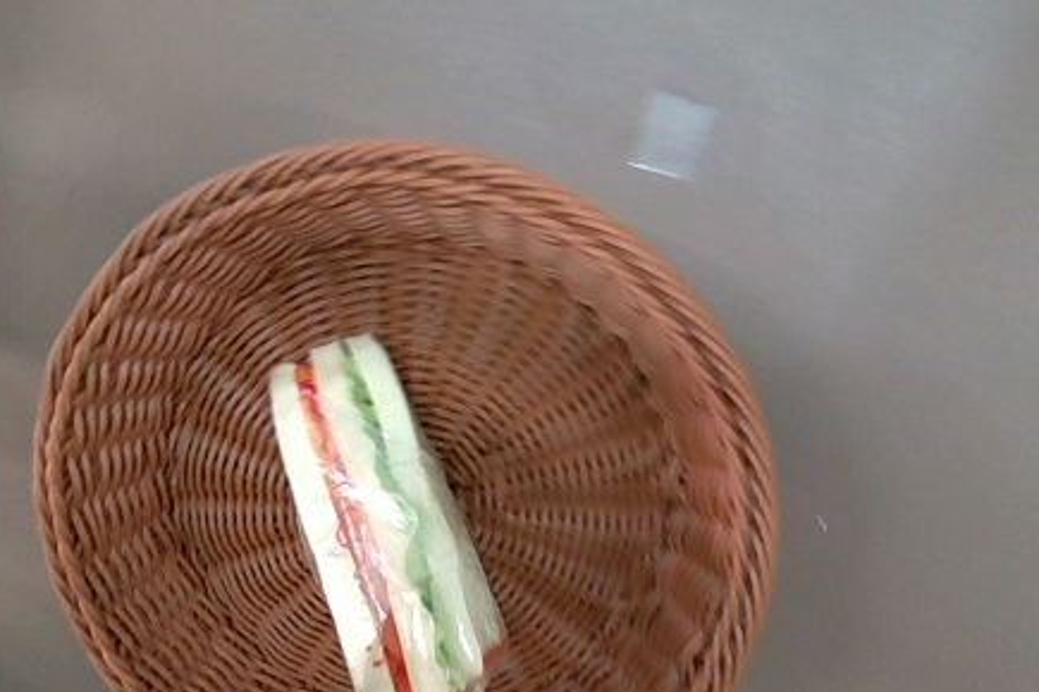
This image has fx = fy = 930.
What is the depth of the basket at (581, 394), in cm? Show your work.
True size ≈ 29.2 cm
Edges: (37, 493), (772, 493)
Size in the image = 772 - 37 = 735 px
Depth = focal length × true size / size in the image = 930 × 29.2 / 735 = 36.9 cm
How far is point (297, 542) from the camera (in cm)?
41.0
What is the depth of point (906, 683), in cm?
42.2
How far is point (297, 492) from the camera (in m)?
0.343
